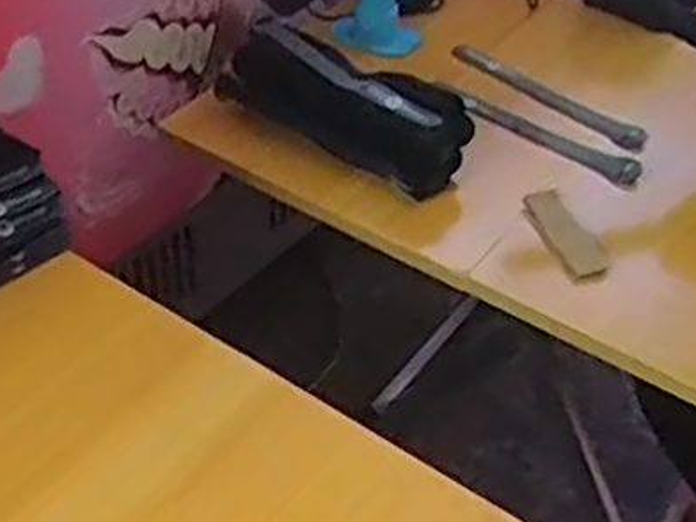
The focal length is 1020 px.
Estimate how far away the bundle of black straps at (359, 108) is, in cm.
83.2
